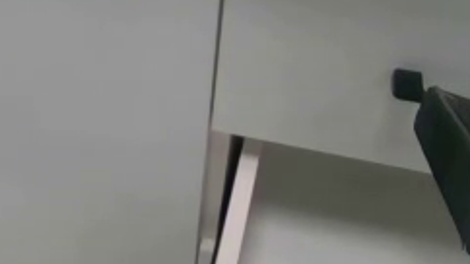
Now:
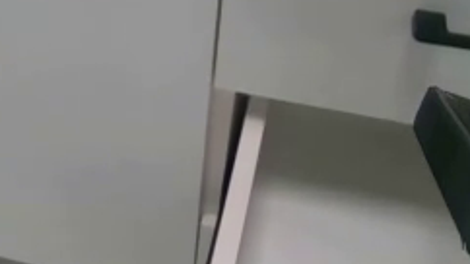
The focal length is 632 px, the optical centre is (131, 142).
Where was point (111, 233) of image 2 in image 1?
[114, 255]
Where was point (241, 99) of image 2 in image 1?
[237, 140]
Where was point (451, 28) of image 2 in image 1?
[428, 85]
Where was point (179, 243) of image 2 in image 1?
out of view
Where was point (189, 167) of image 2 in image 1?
[188, 199]
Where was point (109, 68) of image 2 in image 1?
[114, 111]
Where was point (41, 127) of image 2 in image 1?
[49, 159]
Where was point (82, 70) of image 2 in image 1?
[88, 112]
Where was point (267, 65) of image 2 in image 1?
[260, 112]
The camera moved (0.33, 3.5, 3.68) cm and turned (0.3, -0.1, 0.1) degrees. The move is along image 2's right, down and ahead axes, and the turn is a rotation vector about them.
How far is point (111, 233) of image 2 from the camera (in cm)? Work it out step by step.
Match in image 1: (114, 255)
Lens distortion: small
With the camera's turn undone = (114, 255) rotated by (-0.3, 0.1, -0.1) degrees = (115, 258)
Shift in y = 258 - 233 = 25 px
Pixels from centre = 258 - 142 = 116 px
Depth = (focal length * move down - pixels from centre * move ahead) / shift = (632 * 3.5 - 116 * 3.68) / 25 = (2212 - 426.88) / 25 = 1785.12 / 25 = 71.4 cm
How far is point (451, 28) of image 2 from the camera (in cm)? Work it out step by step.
Match in image 1: (428, 85)
Lens distortion: too large to triangulate
Depth by eye ≈ 39.2 cm
